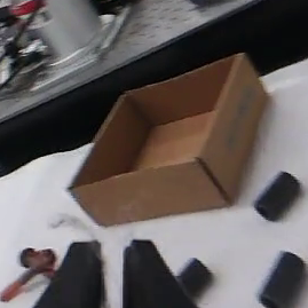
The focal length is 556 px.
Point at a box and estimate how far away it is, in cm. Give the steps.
Location: (173, 151)
Opposite edges: (72, 187), (262, 119)
Size in pixels = √((262 − 72)² + (187 − 119)²) = 202 px
Real size ≈ 18.3 cm
Depth = focal length × real size ÷ size in pixels = 556 × 18.3 ÷ 202 = 50.4 cm
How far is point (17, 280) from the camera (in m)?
0.520
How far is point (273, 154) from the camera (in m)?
0.457
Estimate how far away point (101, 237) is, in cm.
51.0
